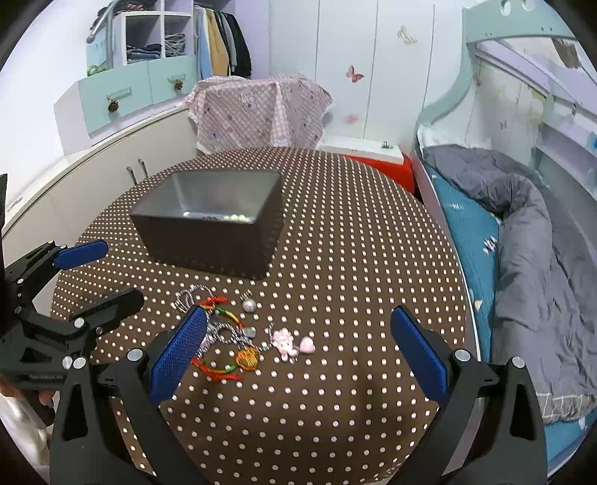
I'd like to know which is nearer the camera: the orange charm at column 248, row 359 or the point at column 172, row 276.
orange charm at column 248, row 359
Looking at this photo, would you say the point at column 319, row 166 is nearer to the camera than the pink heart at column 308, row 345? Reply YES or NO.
NO.
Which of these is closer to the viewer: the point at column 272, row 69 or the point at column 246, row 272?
point at column 246, row 272
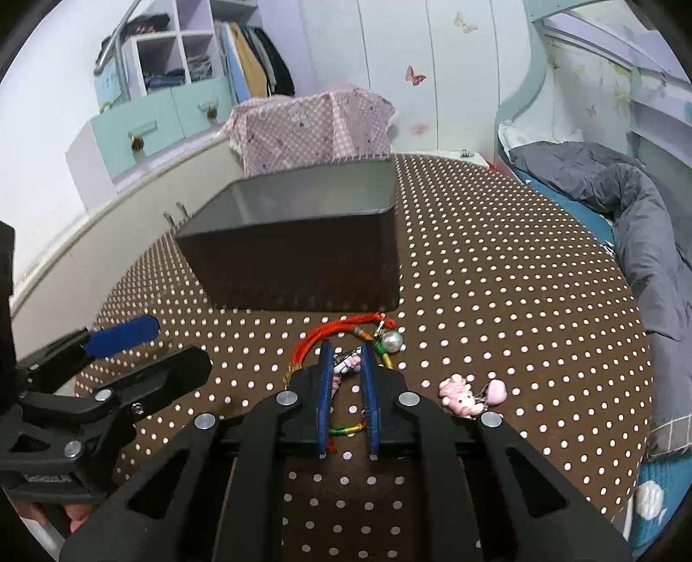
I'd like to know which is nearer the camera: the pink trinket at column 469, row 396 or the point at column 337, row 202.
pink trinket at column 469, row 396
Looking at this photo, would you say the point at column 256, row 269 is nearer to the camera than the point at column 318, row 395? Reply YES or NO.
NO.
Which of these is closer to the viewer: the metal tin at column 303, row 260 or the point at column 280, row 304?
metal tin at column 303, row 260
